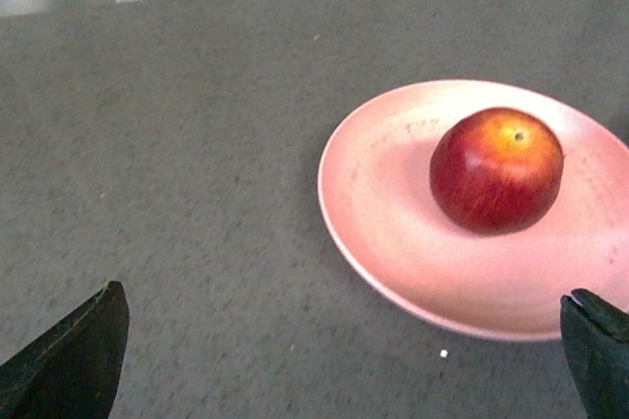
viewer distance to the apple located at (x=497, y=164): 12 inches
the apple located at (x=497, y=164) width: 3 inches
